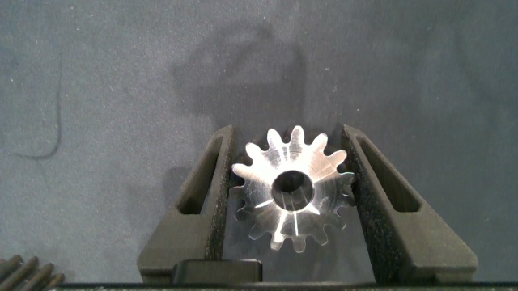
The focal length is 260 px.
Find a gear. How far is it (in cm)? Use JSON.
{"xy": [292, 195], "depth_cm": 11.3}
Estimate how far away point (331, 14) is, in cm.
12.0
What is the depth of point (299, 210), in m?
0.101
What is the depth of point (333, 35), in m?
0.123
